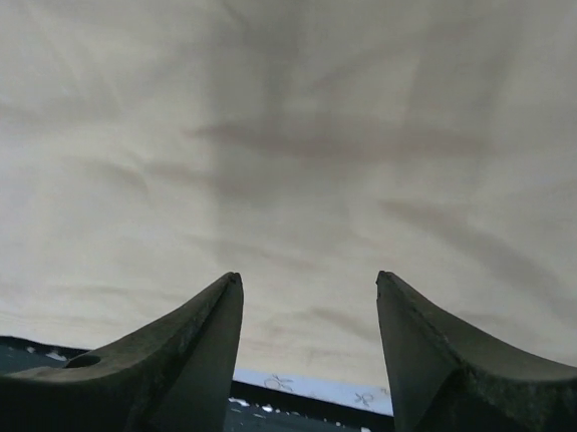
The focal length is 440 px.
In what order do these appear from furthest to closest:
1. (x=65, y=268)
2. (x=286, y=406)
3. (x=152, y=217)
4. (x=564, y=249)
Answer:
1. (x=286, y=406)
2. (x=65, y=268)
3. (x=152, y=217)
4. (x=564, y=249)

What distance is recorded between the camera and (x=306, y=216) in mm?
179

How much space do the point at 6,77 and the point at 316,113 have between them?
0.397 feet

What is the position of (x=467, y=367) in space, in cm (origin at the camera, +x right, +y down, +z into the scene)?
(2.9, 2.4, 6.7)

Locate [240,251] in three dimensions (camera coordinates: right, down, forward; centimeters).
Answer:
(-2.1, 1.6, 19.3)

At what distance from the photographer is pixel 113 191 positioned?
0.19 meters

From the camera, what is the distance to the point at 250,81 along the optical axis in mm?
158

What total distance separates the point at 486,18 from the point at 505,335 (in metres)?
0.13

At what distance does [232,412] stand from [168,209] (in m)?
0.13

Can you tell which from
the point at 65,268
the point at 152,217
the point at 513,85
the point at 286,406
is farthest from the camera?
the point at 286,406

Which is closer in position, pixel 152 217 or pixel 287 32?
pixel 287 32

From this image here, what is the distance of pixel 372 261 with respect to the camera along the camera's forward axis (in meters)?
0.18

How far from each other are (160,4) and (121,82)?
33 millimetres

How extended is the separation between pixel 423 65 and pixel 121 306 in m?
0.18

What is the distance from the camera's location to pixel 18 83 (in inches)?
6.85

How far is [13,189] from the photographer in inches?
7.82

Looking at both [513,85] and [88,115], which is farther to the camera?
[88,115]

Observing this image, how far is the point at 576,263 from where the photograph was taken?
0.552 feet

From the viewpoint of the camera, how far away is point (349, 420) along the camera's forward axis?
238 millimetres

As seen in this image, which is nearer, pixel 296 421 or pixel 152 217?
pixel 152 217

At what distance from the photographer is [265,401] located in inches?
9.49

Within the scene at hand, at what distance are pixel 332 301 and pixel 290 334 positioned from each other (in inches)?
1.19

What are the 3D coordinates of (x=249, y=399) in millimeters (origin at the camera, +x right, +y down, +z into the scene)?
(-22, 104, 243)
